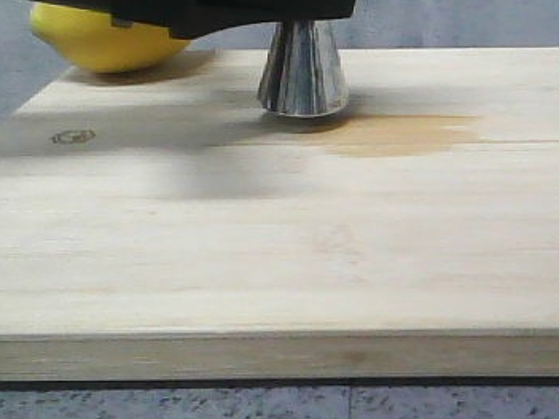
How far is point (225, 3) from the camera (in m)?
0.299
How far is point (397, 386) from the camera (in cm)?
20.9
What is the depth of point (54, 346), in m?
0.203
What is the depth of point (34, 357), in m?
0.204
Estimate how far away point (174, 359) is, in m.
0.204
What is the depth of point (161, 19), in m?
0.233
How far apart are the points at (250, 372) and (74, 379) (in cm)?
4.7
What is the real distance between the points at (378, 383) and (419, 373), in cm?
1.1
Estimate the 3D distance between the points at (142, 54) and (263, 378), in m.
0.232
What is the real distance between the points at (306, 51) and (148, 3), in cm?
10.2
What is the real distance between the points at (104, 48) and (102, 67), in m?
0.011
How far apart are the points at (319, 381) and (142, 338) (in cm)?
4.7
